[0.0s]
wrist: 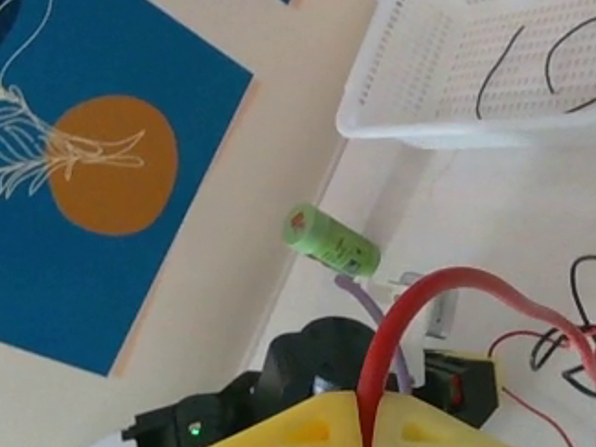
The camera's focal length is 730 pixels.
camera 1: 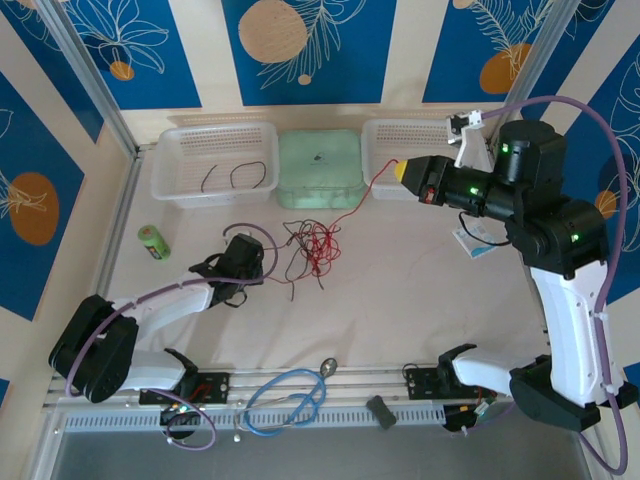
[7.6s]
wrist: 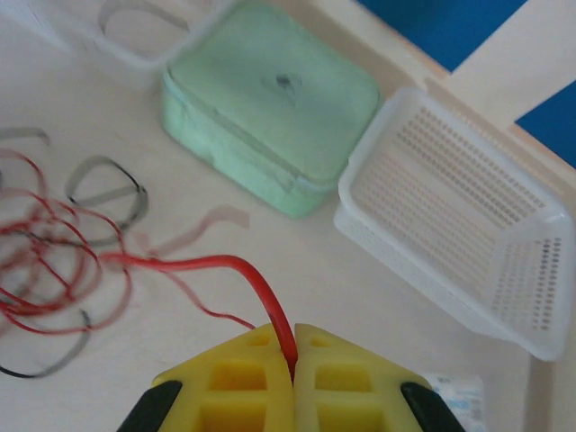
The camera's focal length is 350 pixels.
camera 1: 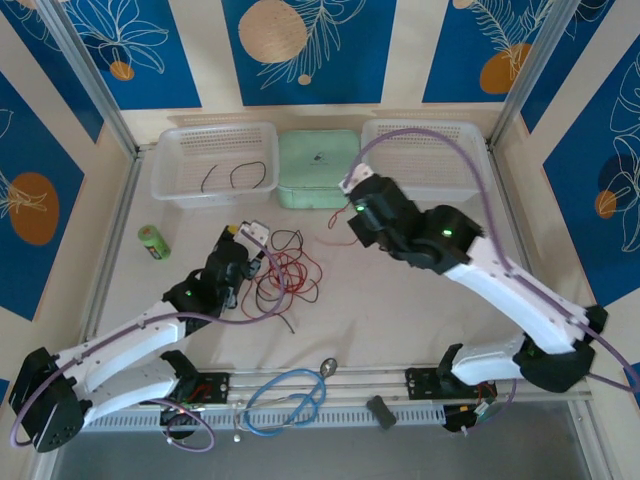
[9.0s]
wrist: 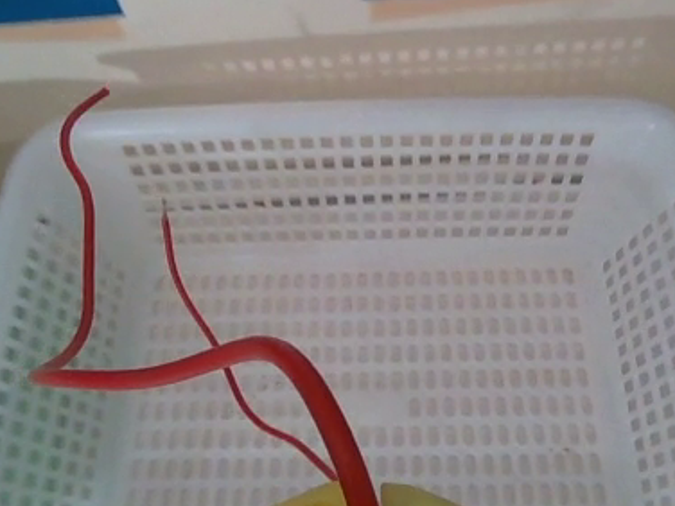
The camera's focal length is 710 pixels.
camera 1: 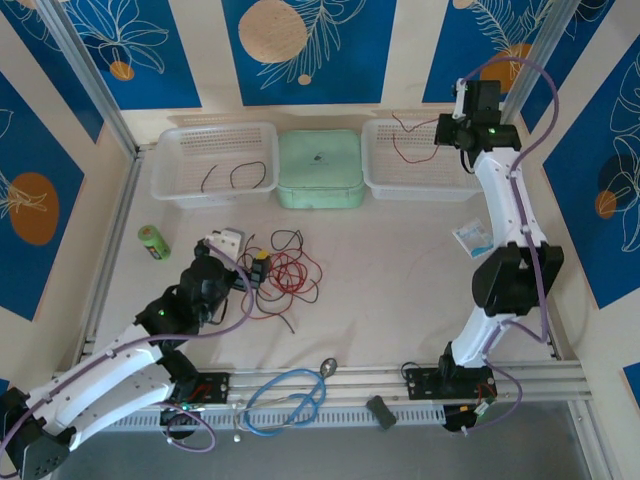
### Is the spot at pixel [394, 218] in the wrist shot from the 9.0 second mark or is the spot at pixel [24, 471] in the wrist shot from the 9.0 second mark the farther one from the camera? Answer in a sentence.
Looking at the spot at pixel [394, 218] in the wrist shot from the 9.0 second mark and the spot at pixel [24, 471] in the wrist shot from the 9.0 second mark, the one further back is the spot at pixel [394, 218] in the wrist shot from the 9.0 second mark.

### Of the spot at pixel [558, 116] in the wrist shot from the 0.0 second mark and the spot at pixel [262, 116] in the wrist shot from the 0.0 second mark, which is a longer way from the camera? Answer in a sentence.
Comparing the spot at pixel [558, 116] in the wrist shot from the 0.0 second mark with the spot at pixel [262, 116] in the wrist shot from the 0.0 second mark, the object at greater depth is the spot at pixel [262, 116] in the wrist shot from the 0.0 second mark.

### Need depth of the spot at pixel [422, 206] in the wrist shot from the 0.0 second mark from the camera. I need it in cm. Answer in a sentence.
The distance between the lens and the spot at pixel [422, 206] in the wrist shot from the 0.0 second mark is 79.6cm.

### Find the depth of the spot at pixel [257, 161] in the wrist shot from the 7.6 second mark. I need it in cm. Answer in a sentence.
Relative to the camera, the spot at pixel [257, 161] in the wrist shot from the 7.6 second mark sits at a depth of 41.8cm.

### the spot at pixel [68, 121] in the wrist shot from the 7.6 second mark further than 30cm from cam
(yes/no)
yes

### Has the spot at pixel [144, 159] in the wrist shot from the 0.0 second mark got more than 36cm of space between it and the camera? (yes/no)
yes

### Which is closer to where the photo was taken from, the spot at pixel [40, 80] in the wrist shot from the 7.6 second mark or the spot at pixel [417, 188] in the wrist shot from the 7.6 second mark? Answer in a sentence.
Between the spot at pixel [40, 80] in the wrist shot from the 7.6 second mark and the spot at pixel [417, 188] in the wrist shot from the 7.6 second mark, the one that comes first in depth is the spot at pixel [40, 80] in the wrist shot from the 7.6 second mark.

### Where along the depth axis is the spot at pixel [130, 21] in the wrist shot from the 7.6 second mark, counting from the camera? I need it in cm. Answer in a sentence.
The depth of the spot at pixel [130, 21] in the wrist shot from the 7.6 second mark is 51.0cm.

